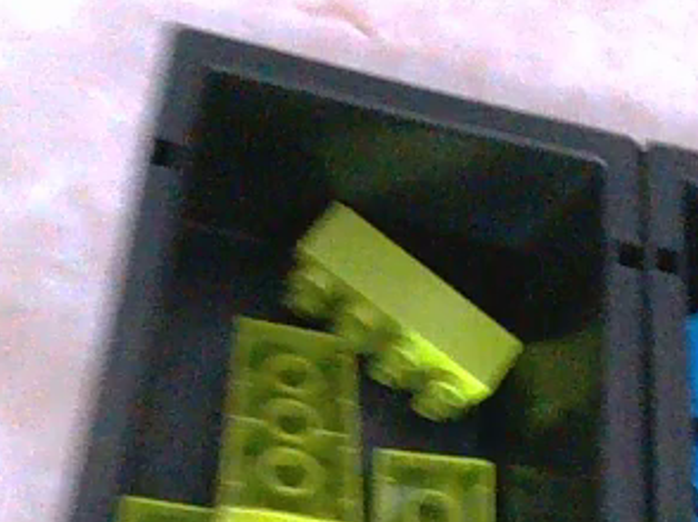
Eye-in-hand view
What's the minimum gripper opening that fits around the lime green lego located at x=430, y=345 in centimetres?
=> 2.9 cm.
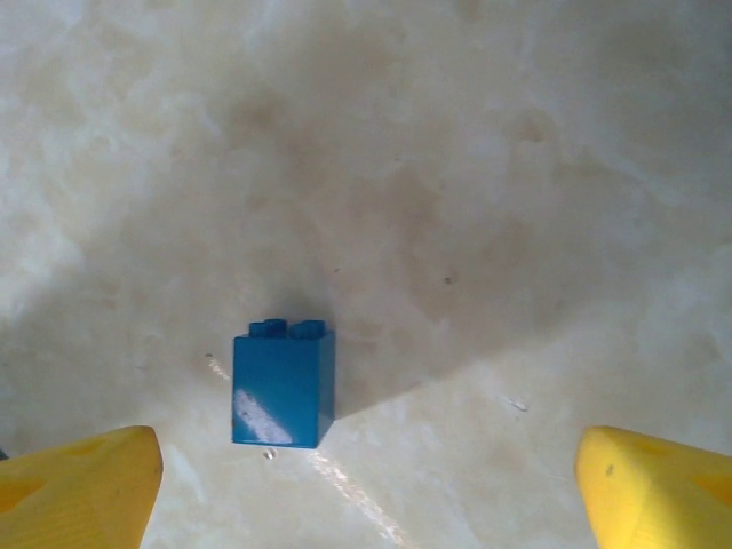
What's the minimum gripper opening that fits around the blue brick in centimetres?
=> 3.9 cm.
